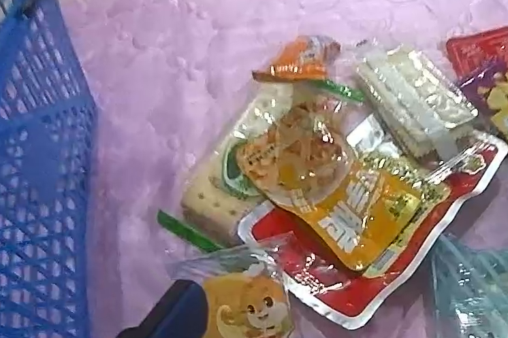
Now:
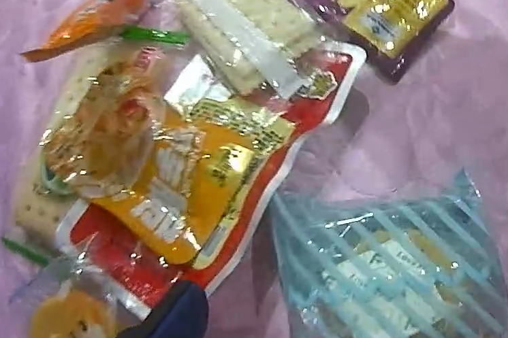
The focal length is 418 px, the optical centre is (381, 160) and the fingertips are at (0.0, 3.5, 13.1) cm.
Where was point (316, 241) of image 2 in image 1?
[476, 269]
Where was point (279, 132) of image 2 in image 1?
[439, 191]
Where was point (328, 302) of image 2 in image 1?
[481, 309]
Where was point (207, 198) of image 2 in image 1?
[382, 226]
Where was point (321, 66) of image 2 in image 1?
[474, 150]
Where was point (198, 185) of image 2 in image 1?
[377, 215]
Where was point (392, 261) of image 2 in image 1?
out of view
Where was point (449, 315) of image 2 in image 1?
out of view
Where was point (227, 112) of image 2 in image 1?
[399, 166]
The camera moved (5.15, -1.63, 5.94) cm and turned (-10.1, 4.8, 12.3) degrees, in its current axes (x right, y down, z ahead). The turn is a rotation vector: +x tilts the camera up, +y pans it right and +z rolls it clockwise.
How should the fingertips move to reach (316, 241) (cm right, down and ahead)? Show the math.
In image 1: (476, 269)
Lens distortion: small
With the camera's turn undone = (476, 269) rotated by (10.1, -4.8, -12.3) degrees = (450, 174)
Disparity in x = 450 - 316 = 134 px
Pixels from centre = 450 - 381 = 69 px
Depth = (focal length * move right - pixels from centre * move ahead) / disparity = (418 * 5.15 - 69 * 5.94) / 134 = (2152.7 - 409.86) / 134 = 1742.84 / 134 = 13.0 cm
Right of the camera = (x - centre x) * depth / focal length = (316 - 381) * 13.0 / 418 = -2.0 cm
Down from the camera = (y - centre y) * depth / focal length = (241 - 160) * 13.0 / 418 = 2.5 cm
From the fingertips = (right, down, depth) - fingertips = (-2.0, 2.5, 13.0) - (0.0, 3.5, 13.1) = (-2.0, -1.0, -0.1) cm
Would closing now pinch that exact spot? maybe
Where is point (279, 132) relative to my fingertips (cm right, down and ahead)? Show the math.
In image 1: (439, 191)
Lens distortion: small
With the camera's turn undone = (439, 191) rotated by (10.1, -4.8, -12.3) degrees = (401, 108)
Disparity in x = 401 - 279 = 122 px
Pixels from centre = 401 - 381 = 20 px
Depth = (focal length * move right - pixels from centre * move ahead) / disparity = (418 * 5.15 - 20 * 5.94) / 122 = (2152.7 - 118.8) / 122 = 2033.9 / 122 = 16.7 cm
Right of the camera ~ -4.2 cm
Down from the camera ~ -1.1 cm
From the fingertips = (right, down, depth) - fingertips = (-4.2, -1.1, 16.7) - (0.0, 3.5, 13.1) = (-4.2, -4.6, 3.6) cm
Would closing now pinch that exact spot? no
